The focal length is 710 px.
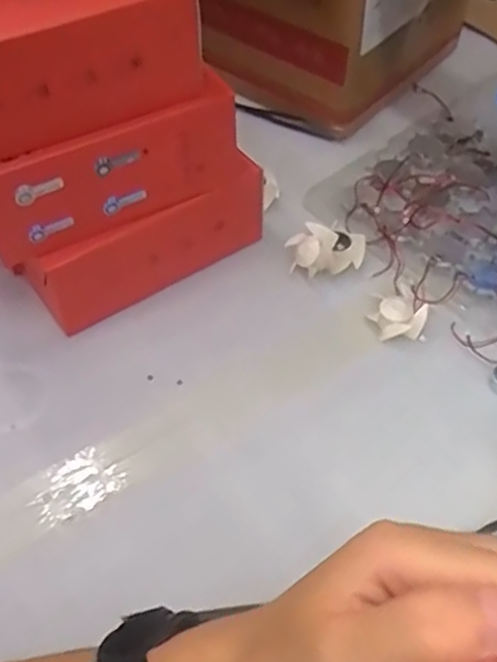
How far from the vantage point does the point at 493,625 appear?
191 mm

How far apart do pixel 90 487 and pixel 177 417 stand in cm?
7.6

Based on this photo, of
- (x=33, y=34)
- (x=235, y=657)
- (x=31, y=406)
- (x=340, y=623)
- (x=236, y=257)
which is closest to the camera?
(x=340, y=623)

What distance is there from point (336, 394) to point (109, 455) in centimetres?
16.3

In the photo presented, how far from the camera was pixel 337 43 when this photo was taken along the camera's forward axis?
62.1 centimetres

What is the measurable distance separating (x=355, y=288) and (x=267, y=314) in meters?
0.074

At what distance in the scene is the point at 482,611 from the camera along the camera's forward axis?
19.2cm

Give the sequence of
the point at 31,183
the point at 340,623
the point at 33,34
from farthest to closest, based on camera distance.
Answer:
1. the point at 31,183
2. the point at 33,34
3. the point at 340,623

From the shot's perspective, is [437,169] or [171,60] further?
[437,169]

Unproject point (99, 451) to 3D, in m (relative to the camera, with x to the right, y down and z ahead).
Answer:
(-0.102, 0.082, 0.481)

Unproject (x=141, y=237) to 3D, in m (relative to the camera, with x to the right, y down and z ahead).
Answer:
(-0.078, -0.068, 0.521)

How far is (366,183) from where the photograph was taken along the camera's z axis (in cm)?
62.1

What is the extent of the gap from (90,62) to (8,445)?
256 mm

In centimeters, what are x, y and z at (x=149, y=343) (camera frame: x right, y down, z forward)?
(-7.5, 1.0, 53.5)

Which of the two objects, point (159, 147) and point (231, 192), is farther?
point (231, 192)

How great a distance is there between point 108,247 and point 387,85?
342mm

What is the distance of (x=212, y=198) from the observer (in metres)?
0.537

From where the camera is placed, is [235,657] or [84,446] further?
[84,446]

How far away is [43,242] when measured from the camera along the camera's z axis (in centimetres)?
48.5

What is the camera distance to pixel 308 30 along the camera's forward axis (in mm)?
635

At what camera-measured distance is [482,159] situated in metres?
0.650

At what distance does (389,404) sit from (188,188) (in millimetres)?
211

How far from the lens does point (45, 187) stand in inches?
18.02
